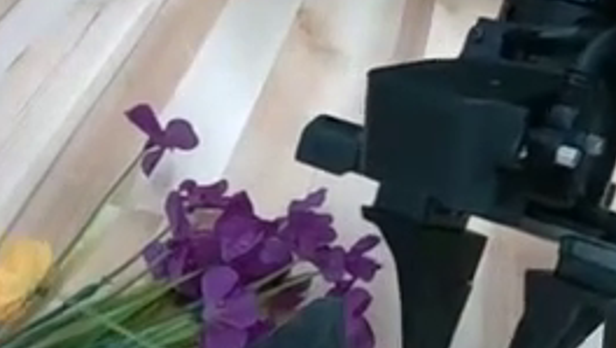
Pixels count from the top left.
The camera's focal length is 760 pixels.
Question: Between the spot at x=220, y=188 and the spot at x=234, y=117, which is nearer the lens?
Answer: The spot at x=220, y=188

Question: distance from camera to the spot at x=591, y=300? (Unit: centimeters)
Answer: Approximately 24.3 cm

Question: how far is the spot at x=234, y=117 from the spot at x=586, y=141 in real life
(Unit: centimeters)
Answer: Approximately 22.7 cm

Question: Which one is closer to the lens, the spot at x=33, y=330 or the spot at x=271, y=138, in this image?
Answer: The spot at x=33, y=330

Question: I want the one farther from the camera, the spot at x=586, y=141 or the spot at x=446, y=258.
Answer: The spot at x=446, y=258

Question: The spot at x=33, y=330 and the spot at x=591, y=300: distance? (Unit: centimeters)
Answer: Approximately 21.4 cm

